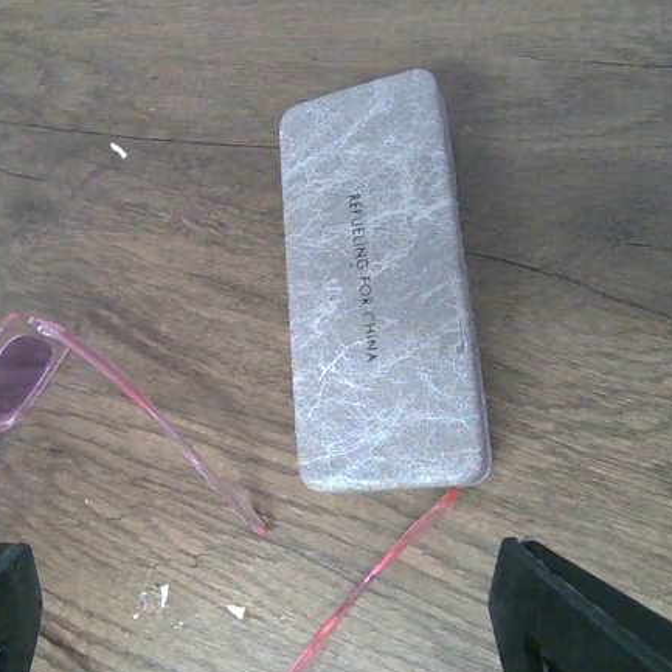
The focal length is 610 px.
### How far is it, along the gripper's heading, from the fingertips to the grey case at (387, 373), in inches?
5

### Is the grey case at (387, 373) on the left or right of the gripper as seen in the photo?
right

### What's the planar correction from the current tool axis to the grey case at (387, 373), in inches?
2 right; 1 down

